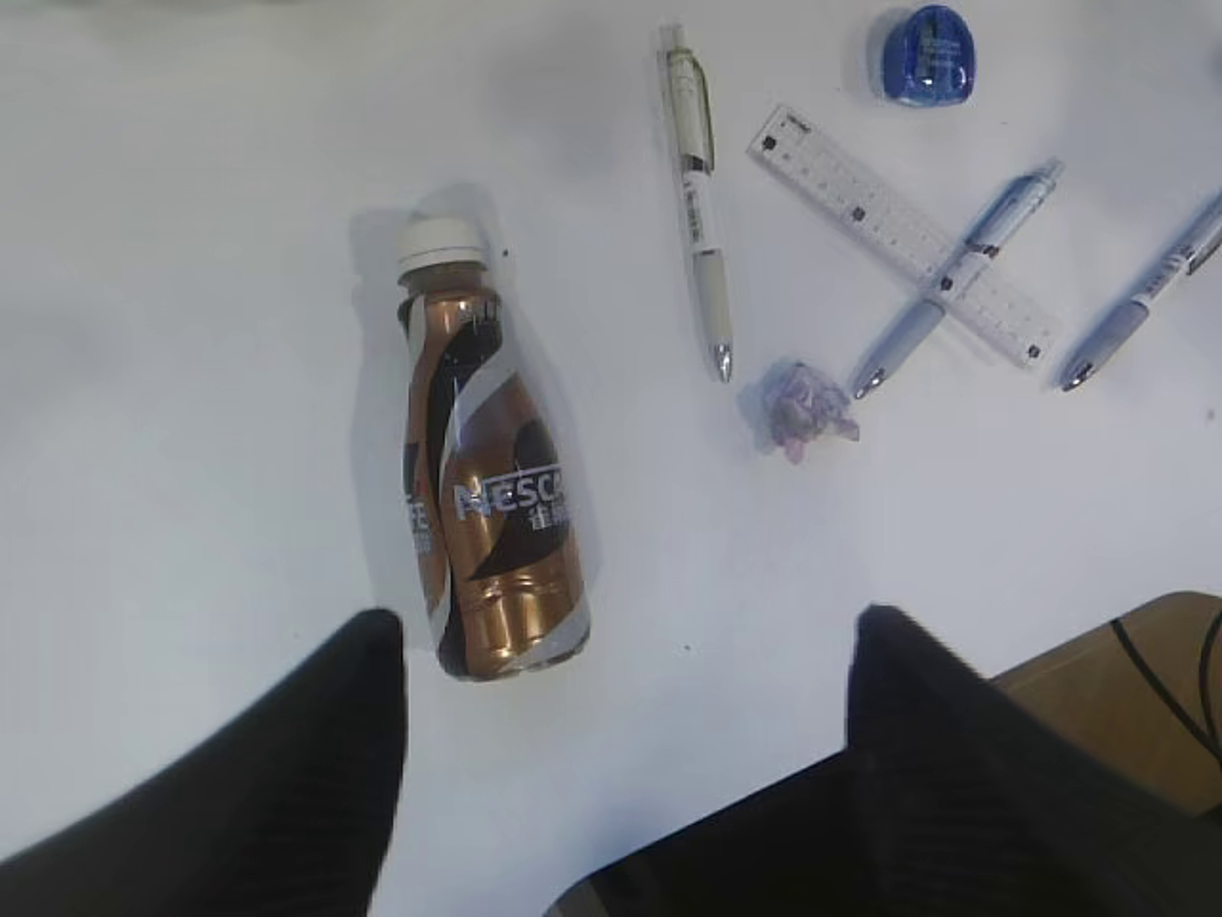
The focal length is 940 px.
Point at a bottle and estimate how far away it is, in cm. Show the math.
Position in the image: (482, 469)
Edges: (432, 220), (520, 670)
Size in pixels = sqrt((520 - 432)^2 + (670 - 220)^2) = 459 px
Real size ≈ 16.2 cm
Depth = focal length * real size / size in pixels = 940 * 16.2 / 459 = 33.2 cm
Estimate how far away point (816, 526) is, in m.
0.41
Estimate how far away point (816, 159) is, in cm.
41.1
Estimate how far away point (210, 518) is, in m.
0.35
